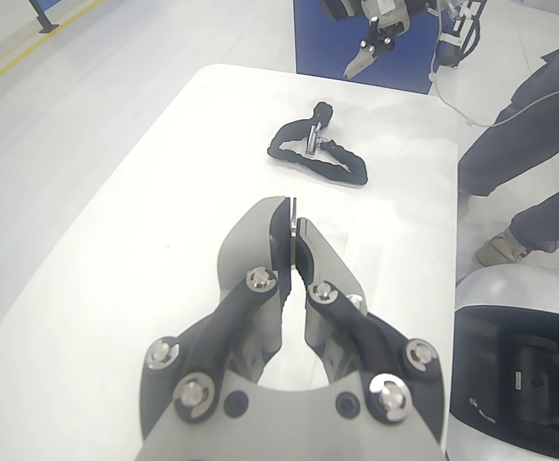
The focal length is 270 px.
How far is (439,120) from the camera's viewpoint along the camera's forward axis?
1.649ft

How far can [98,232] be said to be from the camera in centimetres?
44.3

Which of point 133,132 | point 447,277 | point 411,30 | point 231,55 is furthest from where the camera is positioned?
point 231,55

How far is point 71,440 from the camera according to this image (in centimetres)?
30.9

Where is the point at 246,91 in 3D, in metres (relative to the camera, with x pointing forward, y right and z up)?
(0.595, -0.075, 0.311)

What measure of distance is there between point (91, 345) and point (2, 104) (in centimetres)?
250.1

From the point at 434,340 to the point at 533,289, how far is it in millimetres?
517

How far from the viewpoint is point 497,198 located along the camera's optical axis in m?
1.128

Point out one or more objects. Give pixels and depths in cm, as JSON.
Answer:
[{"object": "lock", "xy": [313, 138], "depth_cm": 47.6}, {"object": "thin metal key", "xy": [293, 228], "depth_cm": 12.8}]

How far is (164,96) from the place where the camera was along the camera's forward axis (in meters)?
1.677

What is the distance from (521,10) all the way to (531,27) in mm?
331

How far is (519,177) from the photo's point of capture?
117.4cm

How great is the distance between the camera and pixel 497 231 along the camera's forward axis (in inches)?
41.36

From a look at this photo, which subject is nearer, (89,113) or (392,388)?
(392,388)

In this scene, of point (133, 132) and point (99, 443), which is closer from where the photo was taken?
point (99, 443)

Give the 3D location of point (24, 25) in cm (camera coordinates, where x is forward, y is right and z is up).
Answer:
(217.0, -224.9, 178.7)

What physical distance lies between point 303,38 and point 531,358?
1.042 meters

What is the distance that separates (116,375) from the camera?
13.40 inches
